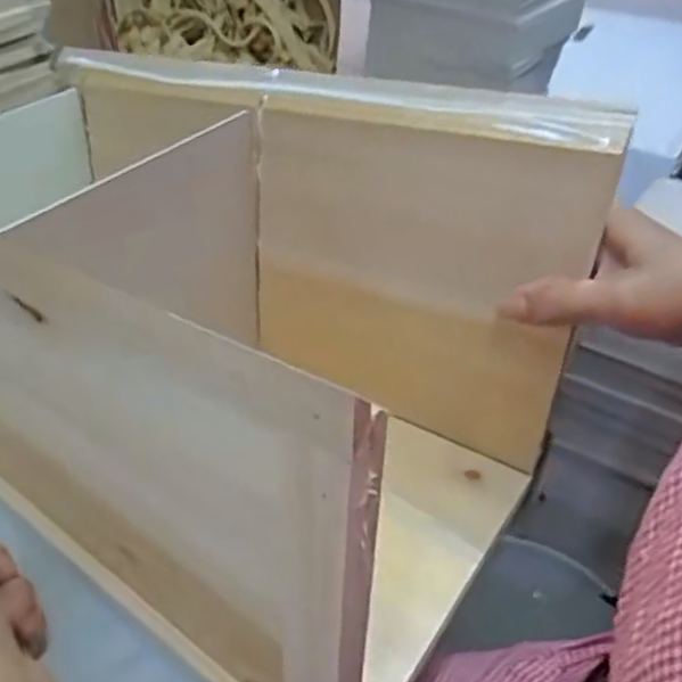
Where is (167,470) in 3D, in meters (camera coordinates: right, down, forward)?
(-0.072, 0.052, 0.295)

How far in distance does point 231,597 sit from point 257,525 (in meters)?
0.06

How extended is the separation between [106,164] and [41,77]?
0.514ft

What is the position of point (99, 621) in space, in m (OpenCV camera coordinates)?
(-0.133, 0.151, 0.391)

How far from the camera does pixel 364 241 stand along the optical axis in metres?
0.45

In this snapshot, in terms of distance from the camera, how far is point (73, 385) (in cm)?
31.0

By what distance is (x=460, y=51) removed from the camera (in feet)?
2.55

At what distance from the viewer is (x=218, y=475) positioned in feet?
0.88

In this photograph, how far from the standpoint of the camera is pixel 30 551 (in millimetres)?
414

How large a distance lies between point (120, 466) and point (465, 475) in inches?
9.24

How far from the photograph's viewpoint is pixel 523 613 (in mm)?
789

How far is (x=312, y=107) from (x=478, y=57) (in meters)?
0.41

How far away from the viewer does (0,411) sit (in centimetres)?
38.4

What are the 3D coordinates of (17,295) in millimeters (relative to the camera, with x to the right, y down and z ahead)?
(-136, -19, 294)

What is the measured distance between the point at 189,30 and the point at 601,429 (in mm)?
609

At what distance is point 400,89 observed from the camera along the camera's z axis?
413 millimetres

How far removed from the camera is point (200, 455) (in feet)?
0.88

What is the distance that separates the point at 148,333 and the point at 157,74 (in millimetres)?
292
